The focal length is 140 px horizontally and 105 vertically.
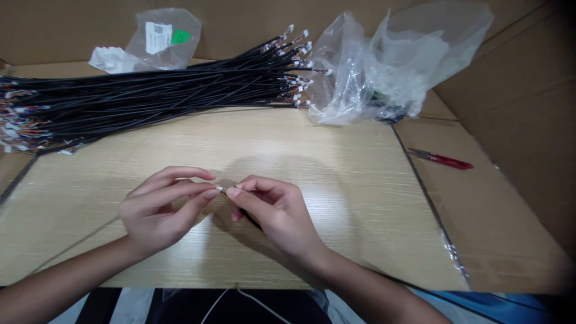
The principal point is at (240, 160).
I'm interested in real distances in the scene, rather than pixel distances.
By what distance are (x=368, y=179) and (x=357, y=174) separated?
19 millimetres

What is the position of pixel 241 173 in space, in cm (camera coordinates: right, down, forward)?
(0.2, 2.9, 24.3)

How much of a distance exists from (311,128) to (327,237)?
0.834 feet

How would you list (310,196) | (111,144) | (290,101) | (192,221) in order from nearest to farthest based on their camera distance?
(192,221) < (310,196) < (111,144) < (290,101)

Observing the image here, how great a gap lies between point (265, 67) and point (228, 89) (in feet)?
0.293

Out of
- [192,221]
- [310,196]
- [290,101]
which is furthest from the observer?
[290,101]

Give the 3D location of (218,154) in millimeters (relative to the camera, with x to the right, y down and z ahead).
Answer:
(-38, -16, 256)

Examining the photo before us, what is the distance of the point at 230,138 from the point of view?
271 mm

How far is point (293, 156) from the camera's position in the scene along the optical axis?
263 mm

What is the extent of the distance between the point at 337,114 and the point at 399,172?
7.31 inches

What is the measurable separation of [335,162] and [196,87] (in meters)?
0.312

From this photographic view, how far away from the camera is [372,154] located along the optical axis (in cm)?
27.8

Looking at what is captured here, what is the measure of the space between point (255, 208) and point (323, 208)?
0.162m

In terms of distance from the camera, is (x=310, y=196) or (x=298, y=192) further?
(x=310, y=196)

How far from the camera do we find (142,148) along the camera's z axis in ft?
0.830

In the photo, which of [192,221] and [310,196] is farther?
[310,196]

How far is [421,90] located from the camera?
11.26 inches

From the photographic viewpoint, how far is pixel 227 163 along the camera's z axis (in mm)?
250

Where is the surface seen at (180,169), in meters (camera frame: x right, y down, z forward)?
(-0.058, 0.010, 0.138)

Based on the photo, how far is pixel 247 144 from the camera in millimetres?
267

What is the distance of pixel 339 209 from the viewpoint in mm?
226

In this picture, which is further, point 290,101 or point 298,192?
point 290,101

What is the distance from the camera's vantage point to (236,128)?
28.4 centimetres
